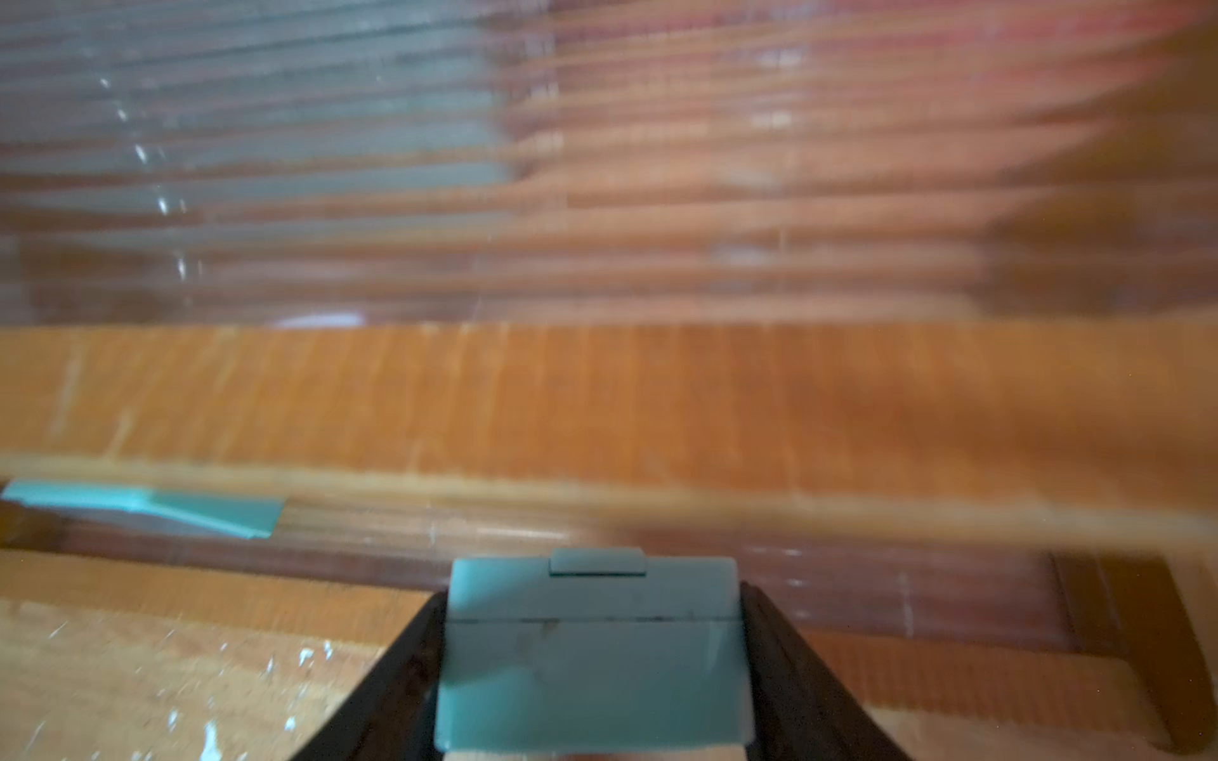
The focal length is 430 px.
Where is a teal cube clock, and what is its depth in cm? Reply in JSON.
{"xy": [594, 643], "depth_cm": 8.2}
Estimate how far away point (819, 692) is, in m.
0.066
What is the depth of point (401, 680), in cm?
7.0
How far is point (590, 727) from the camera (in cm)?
7.8
